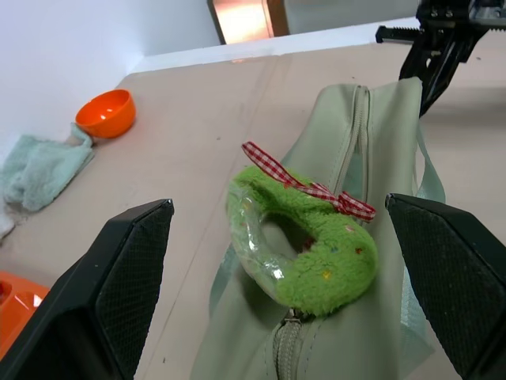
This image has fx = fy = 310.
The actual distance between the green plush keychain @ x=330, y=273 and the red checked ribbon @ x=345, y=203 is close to 1.4 inches.
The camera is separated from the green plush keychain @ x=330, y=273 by 4.7 inches.
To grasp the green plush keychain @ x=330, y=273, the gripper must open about 2.8 inches.
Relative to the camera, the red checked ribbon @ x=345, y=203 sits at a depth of 5.5 inches.
